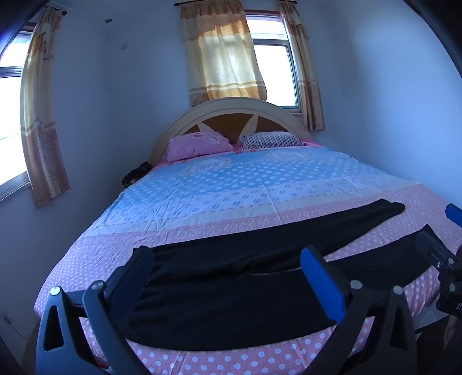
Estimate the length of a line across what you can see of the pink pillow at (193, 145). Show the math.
Real size ≈ 57.3 cm
Edges: (166, 150), (227, 139)
Size in pixels = √((227 − 166)² + (150 − 139)²) = 62 px
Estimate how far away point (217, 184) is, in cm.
86.0
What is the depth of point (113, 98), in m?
1.645
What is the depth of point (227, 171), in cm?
103.0
